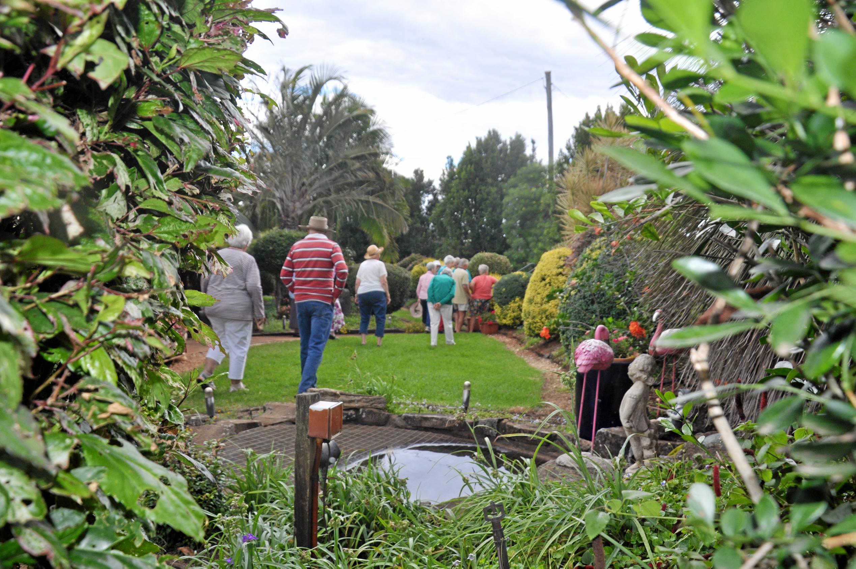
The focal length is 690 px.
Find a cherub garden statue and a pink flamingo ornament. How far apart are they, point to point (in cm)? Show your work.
Cherub garden statue: pixel (639, 411), depth ≈ 463.1 cm
Pink flamingo ornament: pixel (592, 361), depth ≈ 494.7 cm
Offset across the image ≈ 38.5 cm
Depth offset = 494.7 − 463.1 = 31.6 cm
Total distance = √(offset across the image² + depth offset²) = √(38.5² + 31.6²) = 49.8 cm
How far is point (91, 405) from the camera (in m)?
1.958
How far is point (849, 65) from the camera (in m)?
1.618
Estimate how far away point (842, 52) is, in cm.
162.1
